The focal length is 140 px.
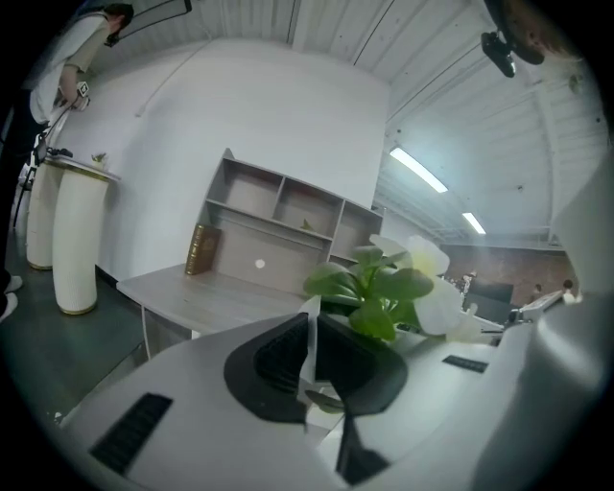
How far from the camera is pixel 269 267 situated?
2.427 ft

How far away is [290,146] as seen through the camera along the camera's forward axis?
2.445 feet

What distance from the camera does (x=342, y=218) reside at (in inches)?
32.37

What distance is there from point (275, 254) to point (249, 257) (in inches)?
5.34

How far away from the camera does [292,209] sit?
2.489ft

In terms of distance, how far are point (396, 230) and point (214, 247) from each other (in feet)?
14.031

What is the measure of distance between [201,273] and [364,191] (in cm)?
101.3

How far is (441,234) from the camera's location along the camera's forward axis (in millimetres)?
3702

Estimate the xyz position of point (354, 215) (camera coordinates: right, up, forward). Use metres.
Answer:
(0.267, 0.176, 0.828)

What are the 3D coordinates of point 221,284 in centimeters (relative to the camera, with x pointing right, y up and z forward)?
(-38.0, -17.1, 55.8)

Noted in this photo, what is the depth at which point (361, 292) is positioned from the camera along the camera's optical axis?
10.7 cm

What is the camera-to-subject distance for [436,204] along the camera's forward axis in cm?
272.6

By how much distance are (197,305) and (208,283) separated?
184 mm

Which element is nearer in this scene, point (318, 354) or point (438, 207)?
point (318, 354)

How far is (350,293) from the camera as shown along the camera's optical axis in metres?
0.109

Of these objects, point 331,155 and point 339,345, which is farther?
point 331,155

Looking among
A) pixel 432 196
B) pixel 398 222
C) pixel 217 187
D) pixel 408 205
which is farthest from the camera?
pixel 398 222

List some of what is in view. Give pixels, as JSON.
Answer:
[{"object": "flowers", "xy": [389, 287]}]
